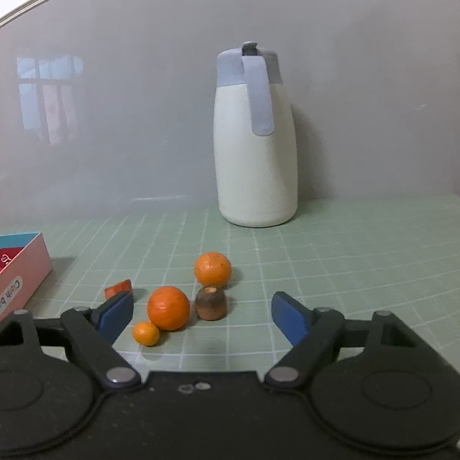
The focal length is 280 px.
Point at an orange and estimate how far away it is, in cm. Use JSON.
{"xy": [167, 308], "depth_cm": 22.0}
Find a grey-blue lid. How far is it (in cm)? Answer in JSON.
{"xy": [229, 63], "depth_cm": 32.4}
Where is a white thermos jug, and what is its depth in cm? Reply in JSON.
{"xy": [254, 129], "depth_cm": 30.0}
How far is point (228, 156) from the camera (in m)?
0.375
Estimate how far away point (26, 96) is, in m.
0.471
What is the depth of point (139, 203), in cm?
54.0
